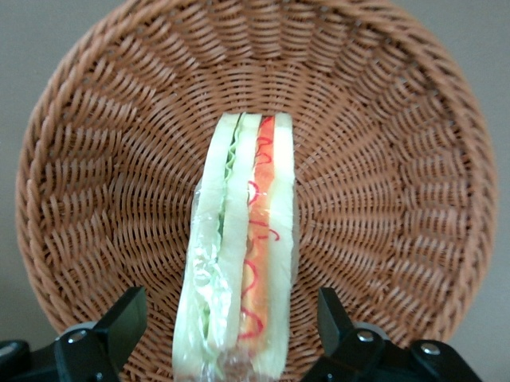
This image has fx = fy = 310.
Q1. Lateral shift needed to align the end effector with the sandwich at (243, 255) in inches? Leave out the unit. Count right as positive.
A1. 0.2

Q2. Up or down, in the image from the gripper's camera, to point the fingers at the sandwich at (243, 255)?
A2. up

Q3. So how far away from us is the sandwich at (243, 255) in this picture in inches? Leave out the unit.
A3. 5.5

